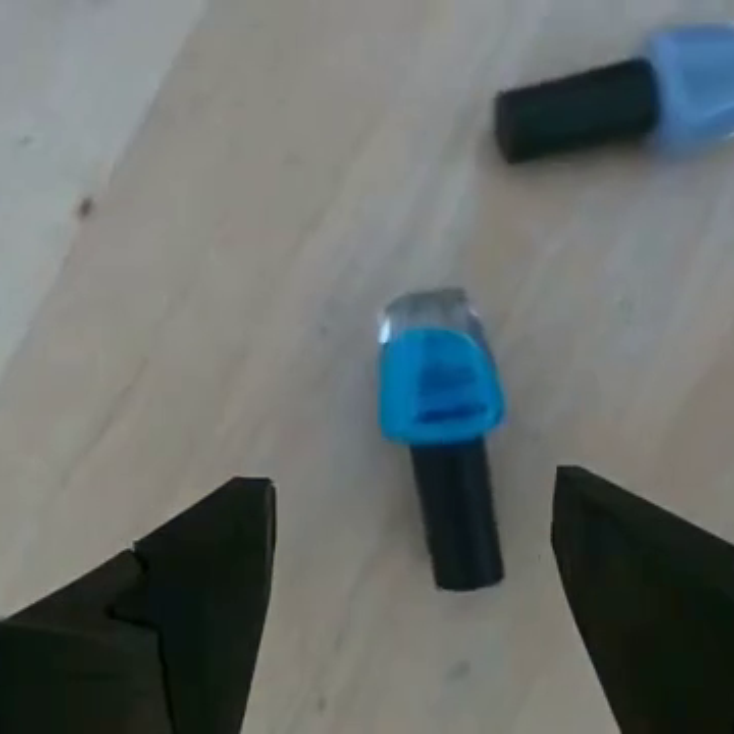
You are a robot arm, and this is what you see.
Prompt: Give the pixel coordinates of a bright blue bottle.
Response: (441, 414)

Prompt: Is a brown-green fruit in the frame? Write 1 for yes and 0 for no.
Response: 0

